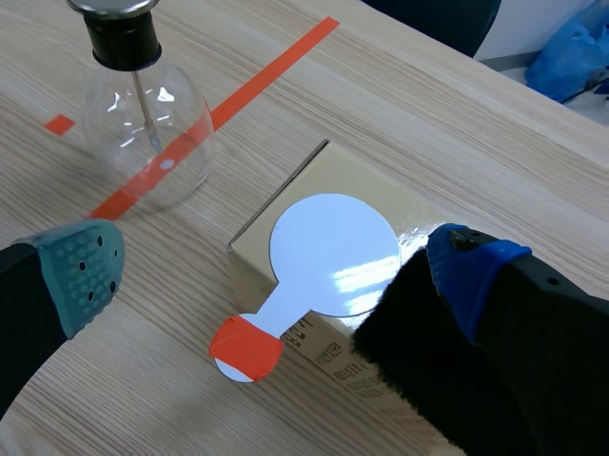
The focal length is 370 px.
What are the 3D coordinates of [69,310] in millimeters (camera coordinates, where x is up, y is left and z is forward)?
(-20, 58, 89)

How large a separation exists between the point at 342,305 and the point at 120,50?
0.195 m

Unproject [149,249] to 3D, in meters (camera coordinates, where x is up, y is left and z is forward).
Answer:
(-0.019, 0.128, 0.297)

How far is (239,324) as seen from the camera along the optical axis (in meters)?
0.174

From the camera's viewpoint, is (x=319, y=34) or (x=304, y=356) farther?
(x=319, y=34)

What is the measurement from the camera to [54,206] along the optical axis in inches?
11.98

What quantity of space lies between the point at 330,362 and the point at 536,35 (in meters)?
1.770

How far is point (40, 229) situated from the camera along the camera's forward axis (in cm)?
29.3

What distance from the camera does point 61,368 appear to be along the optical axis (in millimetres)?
247

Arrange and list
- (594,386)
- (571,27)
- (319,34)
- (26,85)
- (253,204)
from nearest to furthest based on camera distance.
(594,386), (253,204), (26,85), (319,34), (571,27)

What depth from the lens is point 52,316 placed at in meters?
0.084

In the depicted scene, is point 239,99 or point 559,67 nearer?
point 239,99

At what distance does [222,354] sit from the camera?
0.167 meters

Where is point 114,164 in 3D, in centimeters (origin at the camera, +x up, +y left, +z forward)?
(4.5, 14.6, 27.5)

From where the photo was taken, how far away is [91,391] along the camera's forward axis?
0.795 feet

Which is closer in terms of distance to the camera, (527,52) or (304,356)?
(304,356)

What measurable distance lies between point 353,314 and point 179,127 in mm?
180

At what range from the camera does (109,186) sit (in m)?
0.320

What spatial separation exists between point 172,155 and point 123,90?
0.174 feet

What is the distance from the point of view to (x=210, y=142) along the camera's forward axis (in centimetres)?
30.9

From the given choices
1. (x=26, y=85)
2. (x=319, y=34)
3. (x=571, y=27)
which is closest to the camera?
(x=26, y=85)

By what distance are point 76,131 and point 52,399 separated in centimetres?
23.3

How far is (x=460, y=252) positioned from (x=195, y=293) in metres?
0.228
